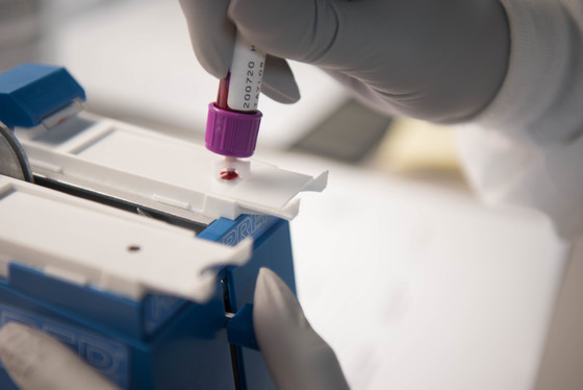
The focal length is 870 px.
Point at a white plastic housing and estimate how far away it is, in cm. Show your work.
Position in the image: (159, 170)
Edge pixels: (20, 141), (322, 189)
Apparent size = √((322 - 20)² + (189 - 141)²) = 306 px
Actual size ≈ 9.8 cm
Distance = focal length · actual size / apparent size = 870 · 9.8 / 306 = 27.9 cm
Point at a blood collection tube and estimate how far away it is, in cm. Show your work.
Position in the image: (236, 107)
Edge pixels: (224, 178), (249, 43)
Apparent size = √((249 - 224)² + (178 - 43)²) = 137 px
Actual size ≈ 4.3 cm
Distance = focal length · actual size / apparent size = 870 · 4.3 / 137 = 27.3 cm
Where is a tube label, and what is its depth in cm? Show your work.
Position in the image: (246, 76)
Edge pixels: (243, 111), (248, 42)
Apparent size = √((248 - 243)² + (111 - 42)²) = 69 px
Actual size ≈ 2.2 cm
Distance = focal length · actual size / apparent size = 870 · 2.2 / 69 = 27.7 cm
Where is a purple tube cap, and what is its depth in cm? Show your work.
Position in the image: (231, 131)
Edge pixels: (206, 125), (256, 138)
Apparent size = √((256 - 206)² + (138 - 125)²) = 52 px
Actual size ≈ 1.6 cm
Distance = focal length · actual size / apparent size = 870 · 1.6 / 52 = 26.8 cm
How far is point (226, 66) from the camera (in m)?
0.28
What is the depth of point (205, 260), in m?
0.23
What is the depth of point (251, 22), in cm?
26.8
